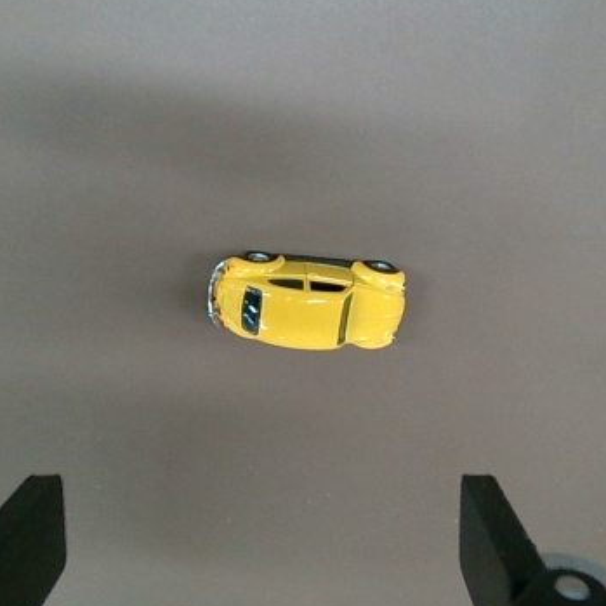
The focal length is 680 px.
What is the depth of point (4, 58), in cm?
33.0
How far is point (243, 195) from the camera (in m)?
0.366
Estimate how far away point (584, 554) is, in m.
0.476
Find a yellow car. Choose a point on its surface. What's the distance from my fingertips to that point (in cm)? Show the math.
Where the fingertips would meet: at (265, 487), depth ~ 16.4 cm
Yellow car: at (304, 303), depth ~ 35.3 cm
Ahead = object depth - fingertip depth = 35.3 - 16.4 = 18.9 cm
Right of the fingertips ~ 0.9 cm
Down from the fingertips ~ -2.6 cm
Distance = sqrt(ahead**2 + right**2 + down**2) = sqrt(18.9**2 + 0.9**2 + (-2.6)**2) = 19.1 cm
